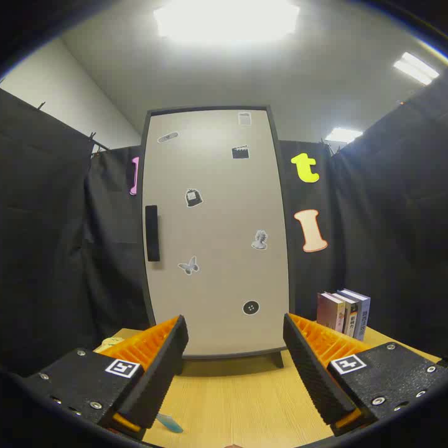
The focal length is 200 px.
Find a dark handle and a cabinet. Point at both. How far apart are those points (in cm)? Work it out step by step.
Dark handle: pixel (152, 233), depth ≈ 41.2 cm
Cabinet: pixel (216, 236), depth ≈ 44.4 cm
Difference across the image ≈ 13.7 cm
Depth difference = 44.4 - 41.2 = 3.2 cm
Straight-line distance = √(difference across the image² + depth difference²) = √(13.7² + 3.2²) = 14.1 cm
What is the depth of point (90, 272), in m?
0.976
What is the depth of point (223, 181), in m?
0.455
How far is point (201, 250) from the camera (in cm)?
43.7
